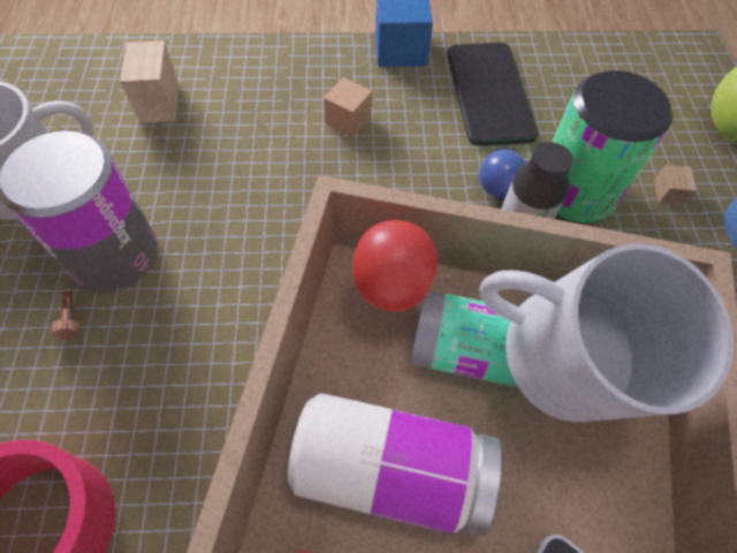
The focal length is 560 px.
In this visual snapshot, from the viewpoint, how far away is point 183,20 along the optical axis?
176.6cm

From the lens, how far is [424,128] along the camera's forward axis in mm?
548

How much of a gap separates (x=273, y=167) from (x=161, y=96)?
0.124 metres

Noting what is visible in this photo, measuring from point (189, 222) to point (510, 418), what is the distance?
0.312 metres

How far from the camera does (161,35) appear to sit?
60.9 centimetres

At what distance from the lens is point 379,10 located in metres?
0.553

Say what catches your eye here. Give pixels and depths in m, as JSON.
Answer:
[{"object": "jar", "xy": [396, 466], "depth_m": 0.324}, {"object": "ball", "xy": [499, 172], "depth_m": 0.473}, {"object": "block", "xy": [675, 184], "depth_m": 0.490}]

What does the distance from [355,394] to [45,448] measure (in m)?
0.202

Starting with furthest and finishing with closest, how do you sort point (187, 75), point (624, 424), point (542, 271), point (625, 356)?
point (187, 75), point (542, 271), point (624, 424), point (625, 356)

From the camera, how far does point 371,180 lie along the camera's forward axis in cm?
51.4

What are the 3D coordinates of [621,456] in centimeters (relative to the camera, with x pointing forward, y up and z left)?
(39.1, -12.7, -17.8)

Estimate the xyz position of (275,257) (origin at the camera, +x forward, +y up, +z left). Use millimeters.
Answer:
(471, 16, 79)

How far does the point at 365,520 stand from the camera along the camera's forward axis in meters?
0.368

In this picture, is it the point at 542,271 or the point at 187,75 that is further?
the point at 187,75

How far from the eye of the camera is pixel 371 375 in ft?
1.370

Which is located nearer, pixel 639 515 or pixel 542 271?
pixel 639 515

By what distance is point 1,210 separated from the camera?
0.474 metres

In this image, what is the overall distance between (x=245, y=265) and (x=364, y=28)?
1514 millimetres
